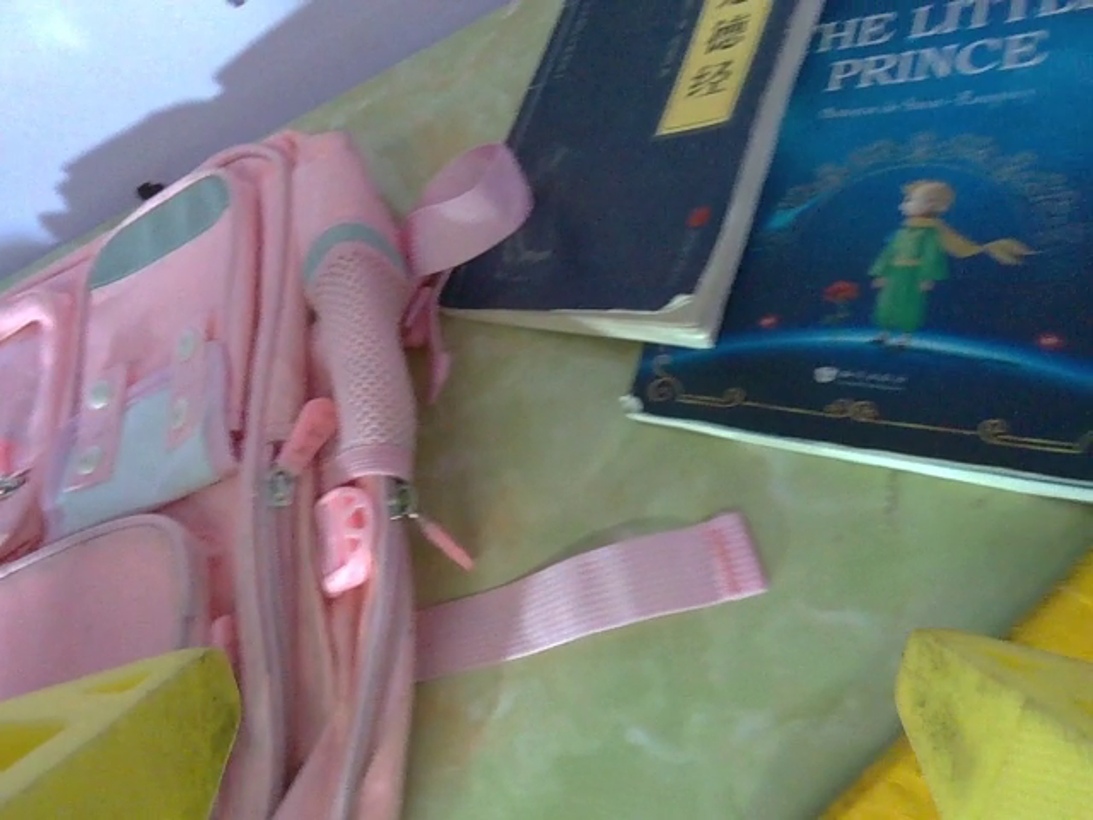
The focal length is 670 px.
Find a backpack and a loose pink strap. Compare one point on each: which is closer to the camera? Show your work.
Backpack: at (137, 445), depth ≈ 27.8 cm
Loose pink strap: at (581, 600), depth ≈ 21.9 cm
Comparison: 21.9 < 27.8
Closer: loose pink strap
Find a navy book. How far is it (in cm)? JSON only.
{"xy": [632, 152], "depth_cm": 26.5}
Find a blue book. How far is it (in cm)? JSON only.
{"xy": [924, 257], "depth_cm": 20.3}
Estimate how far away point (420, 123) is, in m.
0.357
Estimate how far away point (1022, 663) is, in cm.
7.8
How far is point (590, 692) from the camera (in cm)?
21.6
